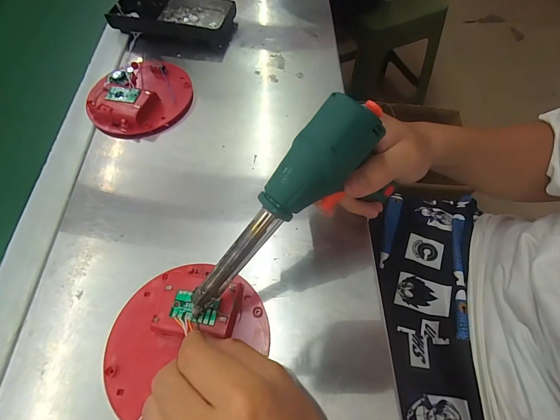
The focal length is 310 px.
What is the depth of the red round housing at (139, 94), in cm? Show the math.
Edge pixels: (86, 99), (192, 99)
True span ≈ 12.9 cm
Span in the image = 192 - 86 = 106 px
Distance = focal length × true span / span in the image = 310 × 12.9 / 106 = 37.7 cm
